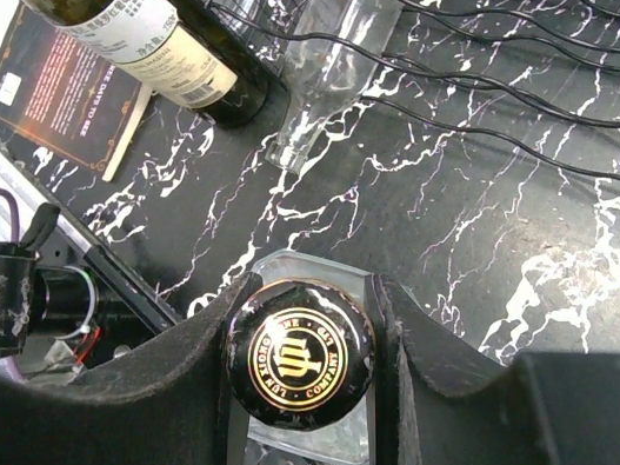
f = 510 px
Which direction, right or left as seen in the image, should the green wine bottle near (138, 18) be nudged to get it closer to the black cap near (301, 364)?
Right.
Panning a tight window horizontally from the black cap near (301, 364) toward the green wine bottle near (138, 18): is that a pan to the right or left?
Left.
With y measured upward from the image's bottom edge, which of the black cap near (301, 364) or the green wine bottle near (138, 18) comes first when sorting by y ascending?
The black cap.
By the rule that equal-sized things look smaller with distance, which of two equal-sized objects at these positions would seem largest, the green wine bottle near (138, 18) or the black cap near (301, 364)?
The black cap.
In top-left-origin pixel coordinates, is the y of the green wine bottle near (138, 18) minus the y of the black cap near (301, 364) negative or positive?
Negative.
